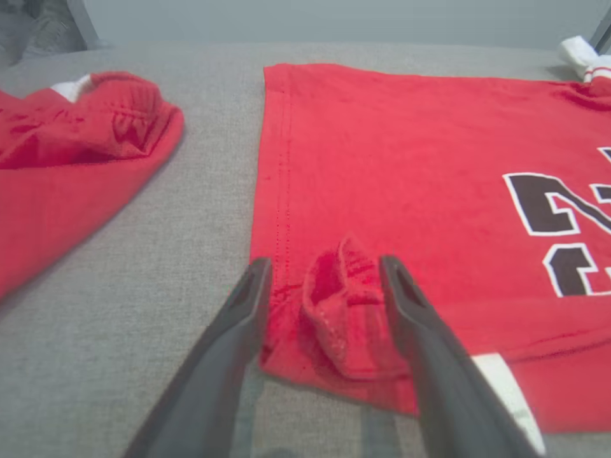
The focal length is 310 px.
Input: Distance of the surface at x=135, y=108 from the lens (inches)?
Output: 6.5 in from the camera.
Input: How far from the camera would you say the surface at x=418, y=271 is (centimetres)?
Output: About 14.4 cm.
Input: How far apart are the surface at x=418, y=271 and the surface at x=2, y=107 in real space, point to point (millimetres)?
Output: It's about 228 mm.
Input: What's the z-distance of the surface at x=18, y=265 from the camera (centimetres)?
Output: About 13.8 cm from the camera.
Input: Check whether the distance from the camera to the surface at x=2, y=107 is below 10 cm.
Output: no
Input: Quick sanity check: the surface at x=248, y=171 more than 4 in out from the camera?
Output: yes
